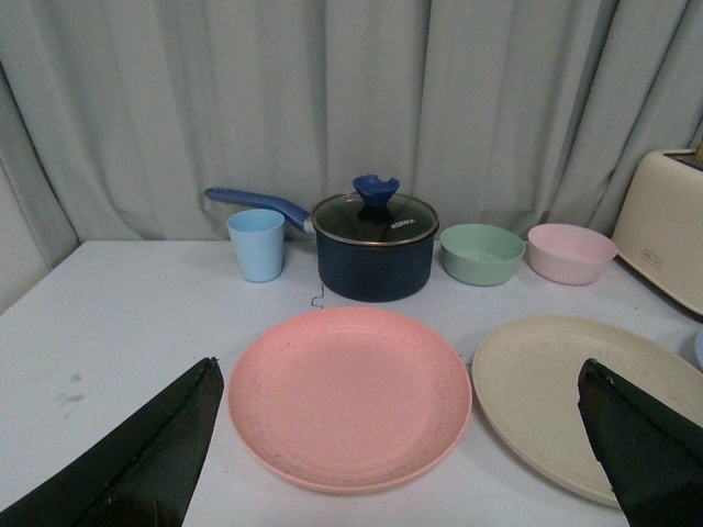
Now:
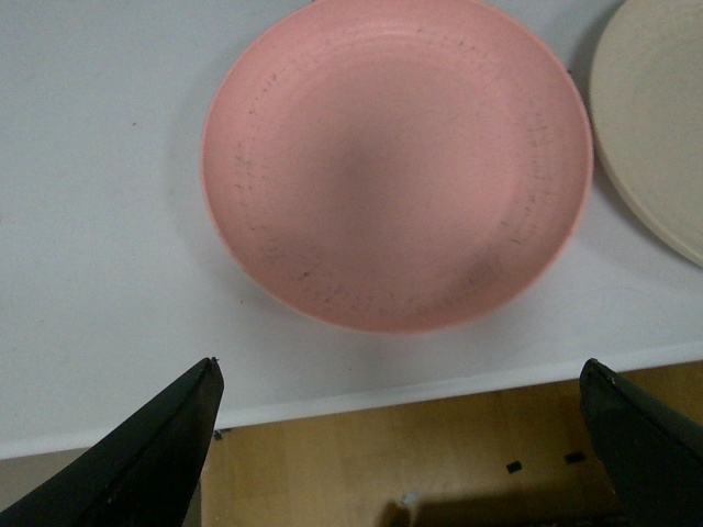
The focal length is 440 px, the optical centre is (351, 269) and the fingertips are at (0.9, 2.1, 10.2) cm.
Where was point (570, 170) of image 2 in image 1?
[461, 412]
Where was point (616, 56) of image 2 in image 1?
[494, 358]
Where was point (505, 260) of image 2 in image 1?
[416, 463]
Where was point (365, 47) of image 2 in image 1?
[346, 336]
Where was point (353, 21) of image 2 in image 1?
[341, 322]
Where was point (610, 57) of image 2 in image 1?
[490, 358]
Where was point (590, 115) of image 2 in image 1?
[478, 386]
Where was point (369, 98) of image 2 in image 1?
[343, 362]
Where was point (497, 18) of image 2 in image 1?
[424, 330]
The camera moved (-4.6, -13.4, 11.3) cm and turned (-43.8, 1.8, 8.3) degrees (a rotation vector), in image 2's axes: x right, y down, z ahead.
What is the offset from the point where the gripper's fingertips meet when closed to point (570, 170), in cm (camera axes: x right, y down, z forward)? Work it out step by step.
Match in image 1: (461, 412)
Lens distortion: small
Without the rotation = (461, 412) rotated by (43.8, -1.8, -8.3) degrees = (447, 39)
Parallax in y = 39 - 170 = -131 px
Pixels from centre = 39 - 269 = -230 px
Depth = (focal length × move down - pixels from centre × move ahead) / parallax = (440 × (-13.4) - (-230) × 11.3) / (-131) = (-5896 - (-2599)) / (-131) = -3297 / (-131) = 25.2 cm
Right of the camera ≈ 12.7 cm
Down from the camera ≈ -5.7 cm
Offset = (right, down, depth) - fingertips = (12.7, -5.7, 25.2) - (0.9, 2.1, 10.2) = (11.8, -7.8, 15.0) cm
Would the fingertips close on that exact spot? no
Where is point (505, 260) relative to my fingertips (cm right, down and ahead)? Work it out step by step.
Match in image 1: (416, 463)
Lens distortion: small
Without the rotation = (416, 463) rotated by (43.8, -1.8, -8.3) degrees = (402, 99)
Parallax in y = 99 - 260 = -161 px
Pixels from centre = 99 - 269 = -170 px
Depth = (focal length × move down - pixels from centre × move ahead) / parallax = (440 × (-13.4) - (-170) × 11.3) / (-161) = (-5896 - (-1921)) / (-161) = -3975 / (-161) = 24.7 cm
Right of the camera = (x - centre x) × depth / focal length = (505 - 351) × 24.7 / 440 = 8.6 cm
Down from the camera = (y - centre y) × depth / focal length = (260 - 269) × 24.7 / 440 = -0.5 cm
Offset = (right, down, depth) - fingertips = (8.6, -0.5, 24.7) - (0.9, 2.1, 10.2) = (7.7, -2.6, 14.5) cm
Would the fingertips close on that exact spot? no
